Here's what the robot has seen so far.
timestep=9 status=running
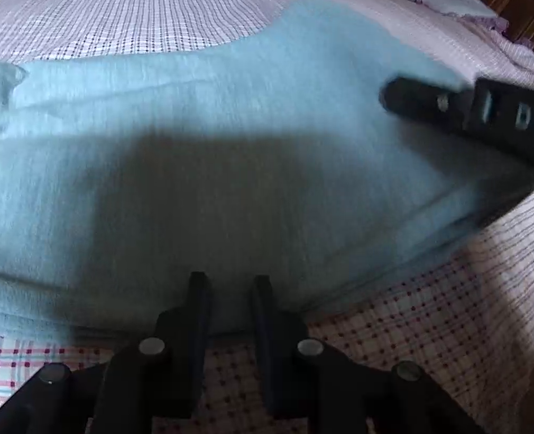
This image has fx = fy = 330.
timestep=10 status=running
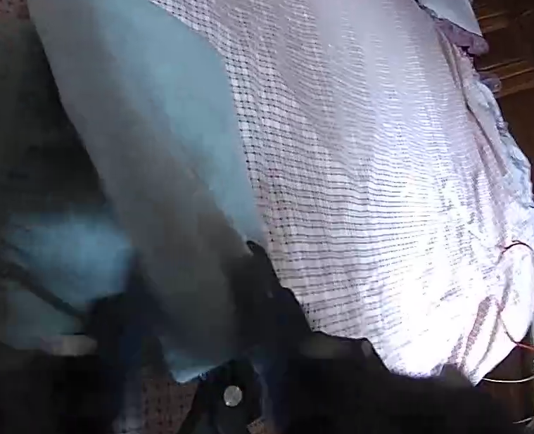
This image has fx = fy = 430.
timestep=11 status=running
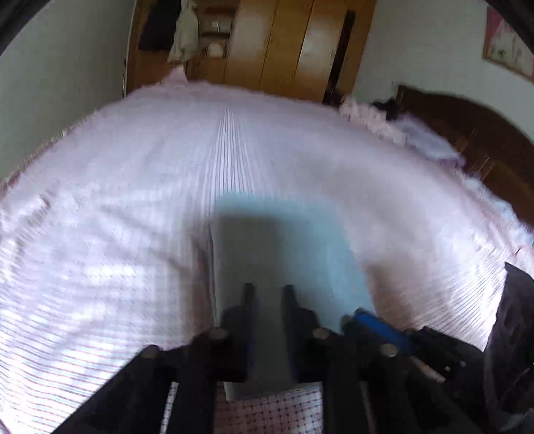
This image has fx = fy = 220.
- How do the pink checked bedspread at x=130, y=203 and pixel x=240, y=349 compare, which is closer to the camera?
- It's pixel x=240, y=349.
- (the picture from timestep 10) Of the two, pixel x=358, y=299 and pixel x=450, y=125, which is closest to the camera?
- Going with pixel x=358, y=299.
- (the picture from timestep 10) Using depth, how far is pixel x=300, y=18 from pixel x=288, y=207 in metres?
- Best guess: 0.252 meters.
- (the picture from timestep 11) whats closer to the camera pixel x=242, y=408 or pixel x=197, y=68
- The closer one is pixel x=242, y=408.
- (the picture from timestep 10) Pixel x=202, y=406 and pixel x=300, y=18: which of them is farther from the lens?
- Pixel x=300, y=18 is further away.
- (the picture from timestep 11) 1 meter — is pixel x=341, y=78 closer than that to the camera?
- No.
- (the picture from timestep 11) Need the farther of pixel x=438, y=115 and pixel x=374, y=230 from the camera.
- Pixel x=438, y=115 is further away.
